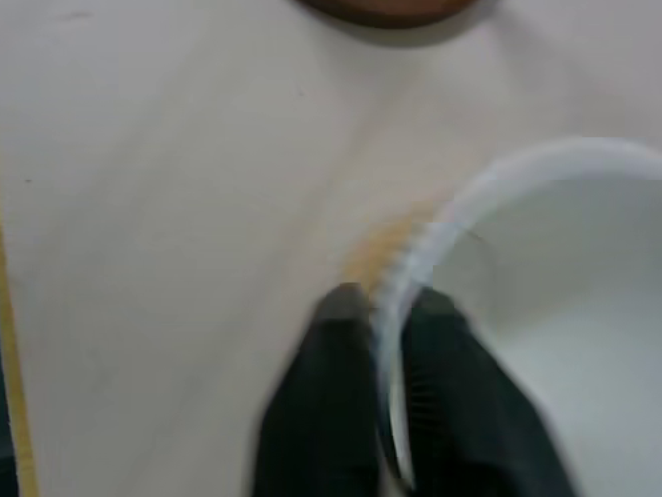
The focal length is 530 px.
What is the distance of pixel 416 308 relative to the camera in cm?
7.9

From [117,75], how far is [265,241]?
63 mm

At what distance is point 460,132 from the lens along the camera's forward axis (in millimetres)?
176

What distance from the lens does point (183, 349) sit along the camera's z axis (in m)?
0.148

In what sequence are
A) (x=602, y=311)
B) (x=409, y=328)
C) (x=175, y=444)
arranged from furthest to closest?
(x=175, y=444) → (x=602, y=311) → (x=409, y=328)

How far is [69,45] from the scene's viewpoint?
14.4 centimetres

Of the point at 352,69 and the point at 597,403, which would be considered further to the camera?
the point at 352,69

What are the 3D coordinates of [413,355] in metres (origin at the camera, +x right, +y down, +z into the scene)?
(0.011, 0.015, 0.073)

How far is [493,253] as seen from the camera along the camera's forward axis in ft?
0.409

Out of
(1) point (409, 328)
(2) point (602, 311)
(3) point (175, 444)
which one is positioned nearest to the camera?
(1) point (409, 328)

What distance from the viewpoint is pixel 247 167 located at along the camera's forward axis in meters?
0.156

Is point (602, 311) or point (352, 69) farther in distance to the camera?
point (352, 69)

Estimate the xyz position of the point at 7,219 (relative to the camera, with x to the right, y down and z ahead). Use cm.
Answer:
(-8.7, -0.8, 13.9)

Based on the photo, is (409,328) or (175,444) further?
(175,444)

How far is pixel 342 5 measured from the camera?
0.162 m

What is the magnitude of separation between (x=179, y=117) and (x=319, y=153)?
0.140 feet

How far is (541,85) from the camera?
18.5 cm

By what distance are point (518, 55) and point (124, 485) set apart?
184 mm

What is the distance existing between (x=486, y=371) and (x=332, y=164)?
0.105 m

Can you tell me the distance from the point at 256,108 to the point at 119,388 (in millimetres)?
89

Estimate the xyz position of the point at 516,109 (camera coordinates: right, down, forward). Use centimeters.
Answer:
(6.4, -4.8, 18.2)

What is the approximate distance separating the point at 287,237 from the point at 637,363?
0.312 ft

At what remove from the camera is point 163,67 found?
15.1 cm
